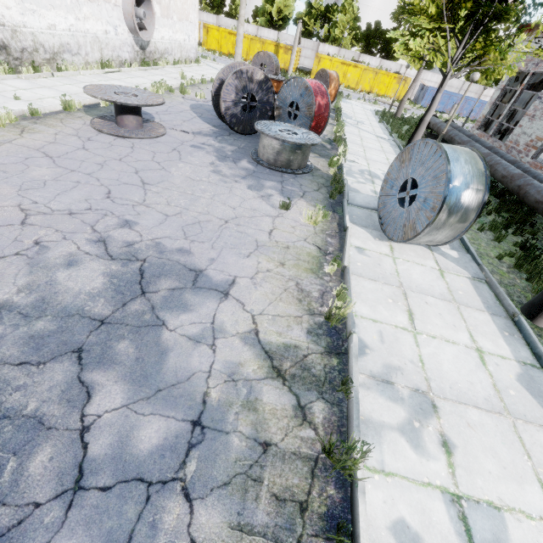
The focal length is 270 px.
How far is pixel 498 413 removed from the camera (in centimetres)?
337

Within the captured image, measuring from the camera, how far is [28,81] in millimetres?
9625

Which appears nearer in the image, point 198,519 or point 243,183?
point 198,519

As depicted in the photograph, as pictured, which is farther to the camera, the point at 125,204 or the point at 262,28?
the point at 262,28

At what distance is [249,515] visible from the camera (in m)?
2.20

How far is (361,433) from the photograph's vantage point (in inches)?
113

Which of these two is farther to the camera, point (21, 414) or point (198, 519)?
point (21, 414)

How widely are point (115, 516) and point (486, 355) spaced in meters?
4.88

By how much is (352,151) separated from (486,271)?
780cm

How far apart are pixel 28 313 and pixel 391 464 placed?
425 centimetres

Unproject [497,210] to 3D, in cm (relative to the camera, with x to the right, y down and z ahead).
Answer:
(755, -203, 907)

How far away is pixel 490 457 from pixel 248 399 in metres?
2.70

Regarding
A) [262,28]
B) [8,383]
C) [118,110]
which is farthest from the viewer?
[262,28]

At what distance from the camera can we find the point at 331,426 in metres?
2.85

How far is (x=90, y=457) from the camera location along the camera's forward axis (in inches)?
89.3

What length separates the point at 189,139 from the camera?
859 centimetres

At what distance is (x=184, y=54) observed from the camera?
68.9 feet

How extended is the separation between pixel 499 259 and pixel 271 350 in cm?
646

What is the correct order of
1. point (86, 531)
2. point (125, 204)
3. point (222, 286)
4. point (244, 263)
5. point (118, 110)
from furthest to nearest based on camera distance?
point (118, 110) → point (125, 204) → point (244, 263) → point (222, 286) → point (86, 531)

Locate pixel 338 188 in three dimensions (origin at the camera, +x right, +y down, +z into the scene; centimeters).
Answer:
(184, -228, 748)

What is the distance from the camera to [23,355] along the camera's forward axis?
2771 mm

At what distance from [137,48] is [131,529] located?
70.7 feet

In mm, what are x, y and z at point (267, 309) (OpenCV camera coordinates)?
(-55, 542, 3896)
